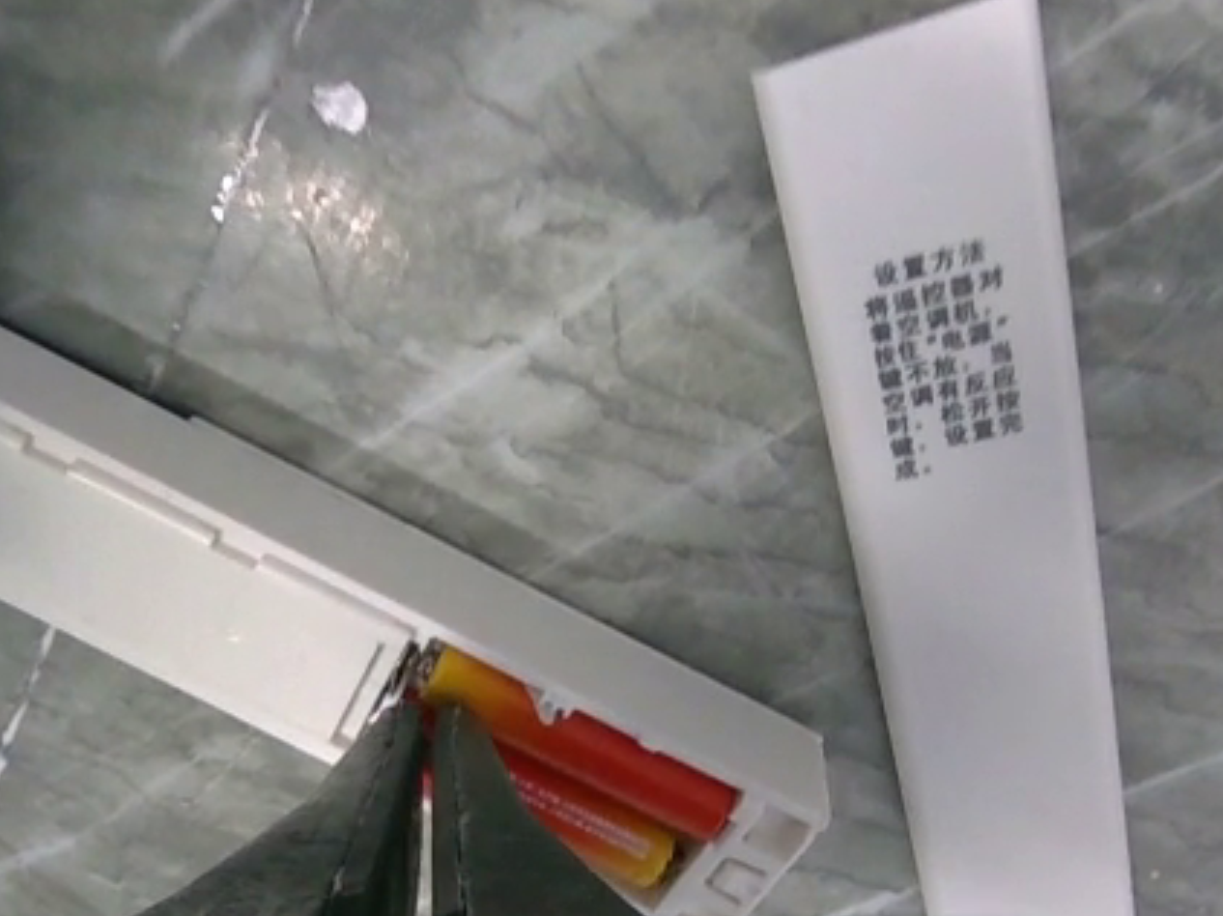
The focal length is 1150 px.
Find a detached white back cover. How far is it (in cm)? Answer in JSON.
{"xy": [905, 131], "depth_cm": 12.2}
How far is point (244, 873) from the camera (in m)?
0.089
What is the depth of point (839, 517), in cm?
15.1
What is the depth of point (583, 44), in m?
0.129
